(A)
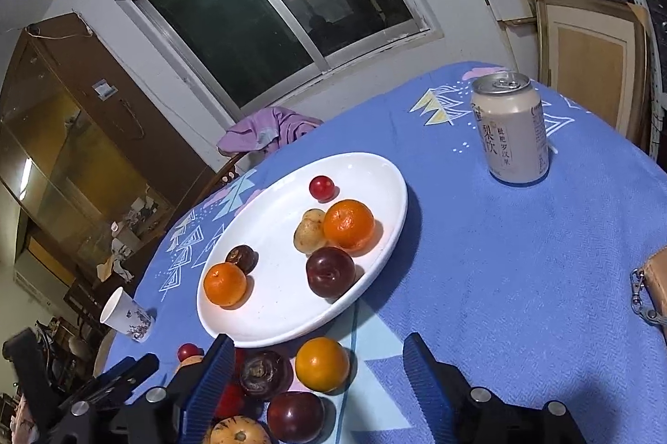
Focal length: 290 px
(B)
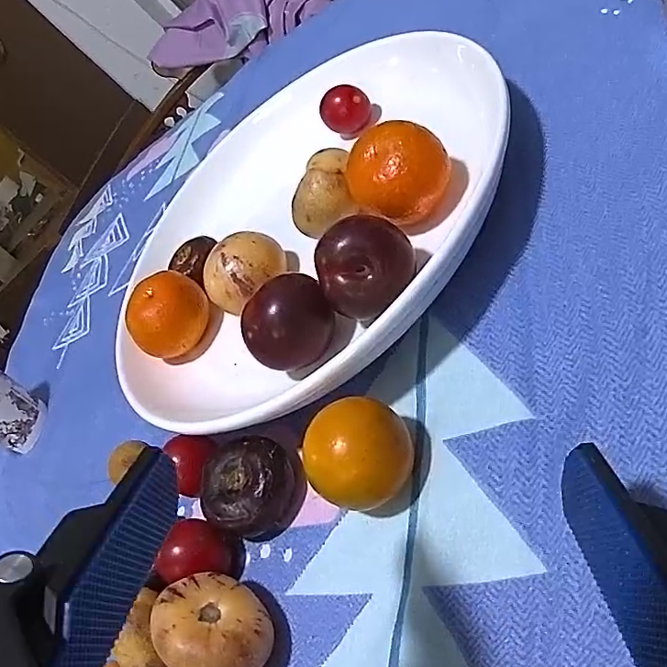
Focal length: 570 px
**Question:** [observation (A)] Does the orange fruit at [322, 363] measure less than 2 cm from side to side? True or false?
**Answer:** false

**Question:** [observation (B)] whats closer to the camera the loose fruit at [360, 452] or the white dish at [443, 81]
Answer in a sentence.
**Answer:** The loose fruit is in front.

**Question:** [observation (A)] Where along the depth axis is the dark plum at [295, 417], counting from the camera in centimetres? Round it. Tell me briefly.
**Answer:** 16 cm.

